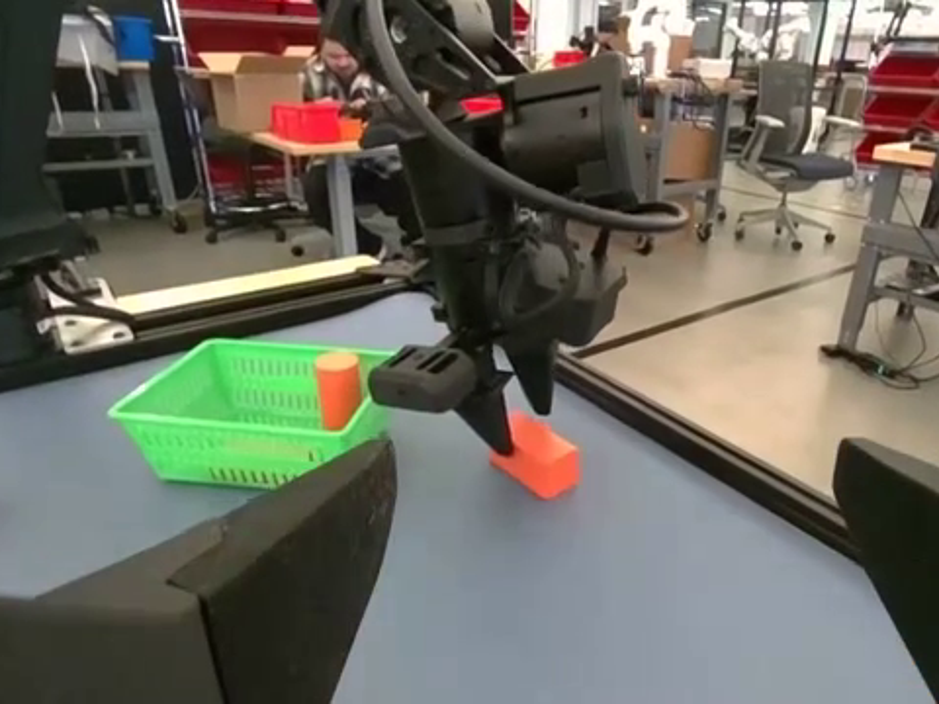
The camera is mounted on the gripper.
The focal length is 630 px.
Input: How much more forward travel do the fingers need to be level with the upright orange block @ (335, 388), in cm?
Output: 29.8
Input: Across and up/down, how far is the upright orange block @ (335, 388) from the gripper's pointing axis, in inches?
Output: left 6.4 and down 4.6
